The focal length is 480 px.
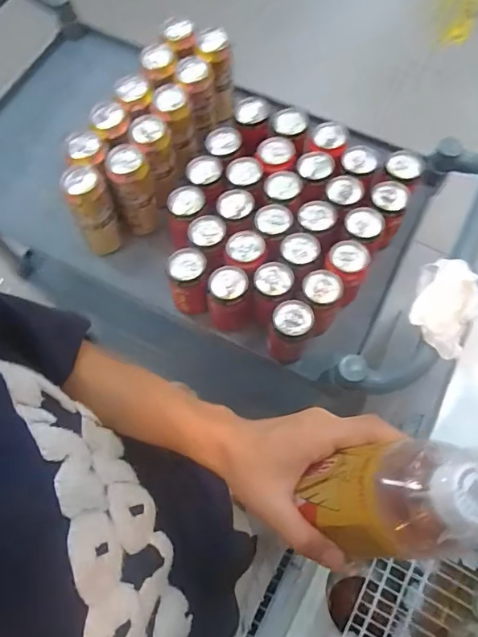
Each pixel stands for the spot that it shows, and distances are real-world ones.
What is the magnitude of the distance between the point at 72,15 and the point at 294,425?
99.1 cm

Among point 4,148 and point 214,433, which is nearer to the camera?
point 214,433

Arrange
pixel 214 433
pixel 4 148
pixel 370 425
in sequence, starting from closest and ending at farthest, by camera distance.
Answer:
pixel 370 425
pixel 214 433
pixel 4 148

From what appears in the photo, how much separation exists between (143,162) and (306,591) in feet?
3.307

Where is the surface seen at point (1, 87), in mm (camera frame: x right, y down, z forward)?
(-521, -507, 1045)

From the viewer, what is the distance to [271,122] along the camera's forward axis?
81.0cm

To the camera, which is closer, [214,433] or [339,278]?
[214,433]

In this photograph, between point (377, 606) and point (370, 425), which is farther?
point (377, 606)

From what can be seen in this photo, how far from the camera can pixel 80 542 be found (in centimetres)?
28.2

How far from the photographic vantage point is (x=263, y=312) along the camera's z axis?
731 millimetres

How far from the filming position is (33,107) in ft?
3.157

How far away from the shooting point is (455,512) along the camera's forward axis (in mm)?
231

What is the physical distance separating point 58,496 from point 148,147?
583mm

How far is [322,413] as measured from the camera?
1.182 ft

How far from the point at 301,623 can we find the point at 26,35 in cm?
140.7

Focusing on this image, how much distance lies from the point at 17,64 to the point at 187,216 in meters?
0.608

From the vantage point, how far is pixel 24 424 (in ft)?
0.980

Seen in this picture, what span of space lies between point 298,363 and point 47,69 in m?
0.812

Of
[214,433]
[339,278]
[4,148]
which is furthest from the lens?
[4,148]

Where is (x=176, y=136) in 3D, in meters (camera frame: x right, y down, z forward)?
(-0.103, -0.302, 0.789)

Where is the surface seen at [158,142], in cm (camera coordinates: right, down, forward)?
(-12.5, -27.2, 73.7)

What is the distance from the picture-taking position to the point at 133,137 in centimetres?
73.8

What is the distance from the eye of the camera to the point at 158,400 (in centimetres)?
40.4
